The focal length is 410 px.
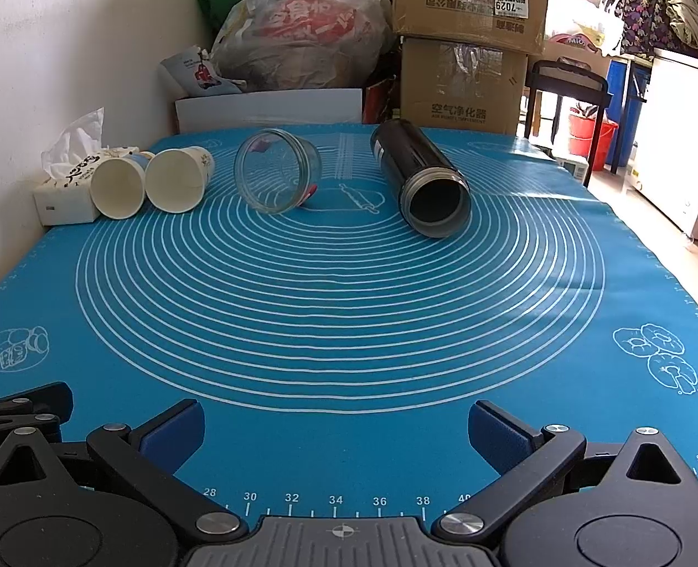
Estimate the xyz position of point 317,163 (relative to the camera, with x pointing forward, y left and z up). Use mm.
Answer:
(398, 31, 119)

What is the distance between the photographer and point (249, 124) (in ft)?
2.34

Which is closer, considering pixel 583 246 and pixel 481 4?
pixel 583 246

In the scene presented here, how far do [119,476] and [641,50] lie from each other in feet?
8.49

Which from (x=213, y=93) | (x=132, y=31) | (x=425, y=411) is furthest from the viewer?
(x=213, y=93)

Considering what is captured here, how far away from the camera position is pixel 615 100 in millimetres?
1919

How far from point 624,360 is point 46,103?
2.115ft

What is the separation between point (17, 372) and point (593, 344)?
1.328 ft

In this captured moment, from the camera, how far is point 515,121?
730mm

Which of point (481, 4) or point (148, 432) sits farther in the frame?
point (481, 4)

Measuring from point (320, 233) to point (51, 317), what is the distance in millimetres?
245

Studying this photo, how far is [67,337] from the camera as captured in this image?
0.821 feet

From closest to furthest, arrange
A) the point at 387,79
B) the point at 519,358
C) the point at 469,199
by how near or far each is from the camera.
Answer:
1. the point at 519,358
2. the point at 469,199
3. the point at 387,79

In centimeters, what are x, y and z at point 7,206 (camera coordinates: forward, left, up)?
(33.9, 37.9, 9.3)

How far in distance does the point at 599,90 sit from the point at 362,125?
20.67 inches

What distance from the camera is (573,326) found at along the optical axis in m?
0.26

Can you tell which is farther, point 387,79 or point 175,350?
point 387,79

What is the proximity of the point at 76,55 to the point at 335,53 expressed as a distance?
1.522 ft

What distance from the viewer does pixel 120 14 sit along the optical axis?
488 millimetres

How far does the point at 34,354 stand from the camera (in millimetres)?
234

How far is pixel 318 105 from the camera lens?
0.69 m

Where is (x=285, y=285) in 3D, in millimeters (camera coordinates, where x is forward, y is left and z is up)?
(304, 47, -1)

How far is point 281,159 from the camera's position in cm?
39.8
